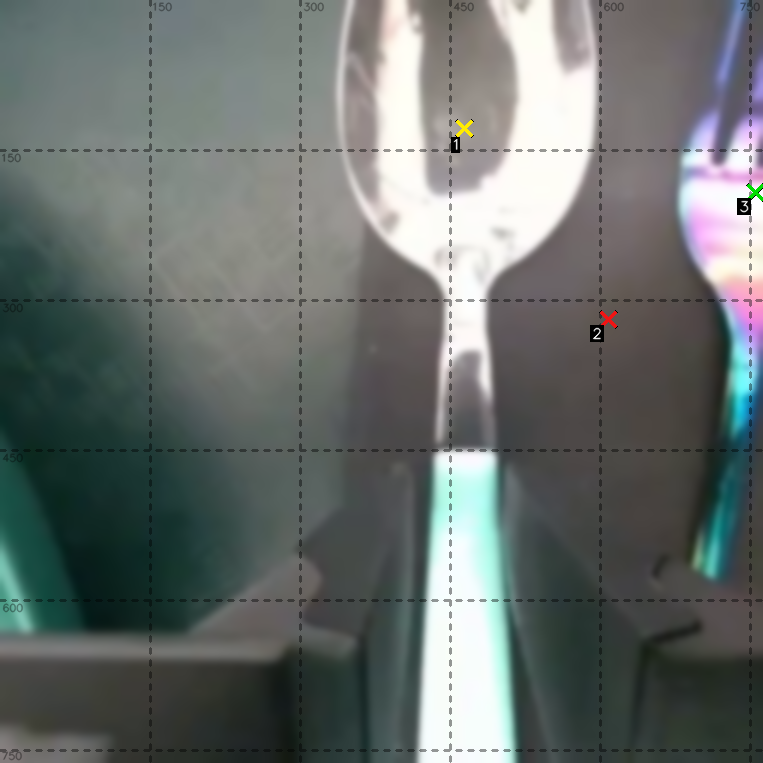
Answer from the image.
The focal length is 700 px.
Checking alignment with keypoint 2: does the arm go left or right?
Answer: right
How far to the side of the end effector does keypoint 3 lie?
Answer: right 4.1 cm
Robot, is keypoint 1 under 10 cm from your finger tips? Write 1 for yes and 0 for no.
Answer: 1
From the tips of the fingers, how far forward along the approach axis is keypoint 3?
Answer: 0.6 cm
